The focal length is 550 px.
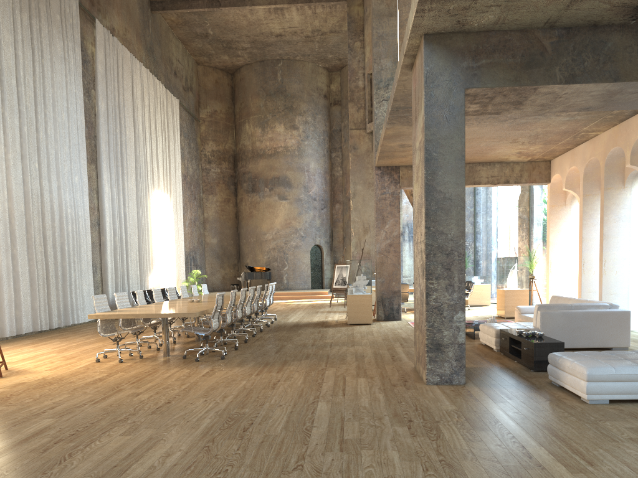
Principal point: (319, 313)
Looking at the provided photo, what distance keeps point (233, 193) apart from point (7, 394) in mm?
23620

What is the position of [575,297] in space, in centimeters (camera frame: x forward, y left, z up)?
(2624, -1229, 76)

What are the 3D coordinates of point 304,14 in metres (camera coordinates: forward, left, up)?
(21.92, 0.56, 11.98)

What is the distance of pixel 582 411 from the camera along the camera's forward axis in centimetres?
494

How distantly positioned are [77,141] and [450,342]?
490 inches

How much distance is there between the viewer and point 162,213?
20.8 m

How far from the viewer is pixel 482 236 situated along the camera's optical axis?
4437 cm

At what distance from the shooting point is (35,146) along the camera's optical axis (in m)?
12.5

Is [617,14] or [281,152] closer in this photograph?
[617,14]

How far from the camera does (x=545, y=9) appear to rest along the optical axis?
540 centimetres

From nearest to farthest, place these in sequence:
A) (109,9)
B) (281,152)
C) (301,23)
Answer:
(109,9) < (301,23) < (281,152)

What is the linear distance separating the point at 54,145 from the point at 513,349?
11750 mm

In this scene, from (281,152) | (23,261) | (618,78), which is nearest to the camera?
(618,78)

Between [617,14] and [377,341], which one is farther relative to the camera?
[377,341]

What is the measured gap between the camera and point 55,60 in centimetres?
1348

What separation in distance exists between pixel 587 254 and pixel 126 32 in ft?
52.8

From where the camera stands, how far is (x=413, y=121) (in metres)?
6.95

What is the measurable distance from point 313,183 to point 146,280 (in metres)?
11.4

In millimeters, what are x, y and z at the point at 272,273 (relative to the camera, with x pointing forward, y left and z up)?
(27456, 2328, 1979)

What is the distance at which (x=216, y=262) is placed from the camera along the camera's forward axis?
92.1ft

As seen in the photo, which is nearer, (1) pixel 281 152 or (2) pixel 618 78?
(2) pixel 618 78

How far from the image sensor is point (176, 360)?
8417 mm

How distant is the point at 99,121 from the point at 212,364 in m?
11.2
